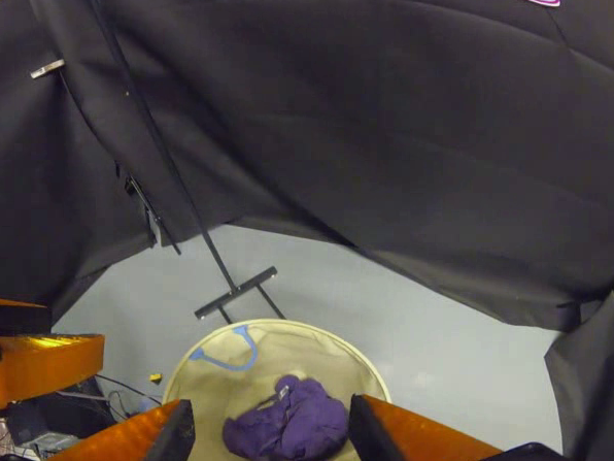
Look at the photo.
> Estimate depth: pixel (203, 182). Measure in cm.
104.2 cm.
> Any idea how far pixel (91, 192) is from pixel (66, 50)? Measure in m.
0.580 m.
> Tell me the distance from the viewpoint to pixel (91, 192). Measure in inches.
38.1 in.
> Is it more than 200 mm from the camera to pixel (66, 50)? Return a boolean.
True
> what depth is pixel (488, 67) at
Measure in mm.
423 mm.
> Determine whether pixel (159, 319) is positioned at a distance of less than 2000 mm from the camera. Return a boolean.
True
